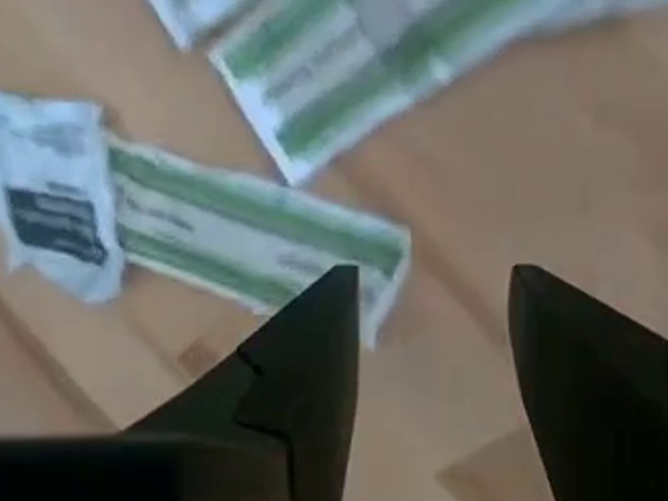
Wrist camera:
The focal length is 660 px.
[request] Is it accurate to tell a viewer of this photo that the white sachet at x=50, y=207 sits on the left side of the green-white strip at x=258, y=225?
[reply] yes
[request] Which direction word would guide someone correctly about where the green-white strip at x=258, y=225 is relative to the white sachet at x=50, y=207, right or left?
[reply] right
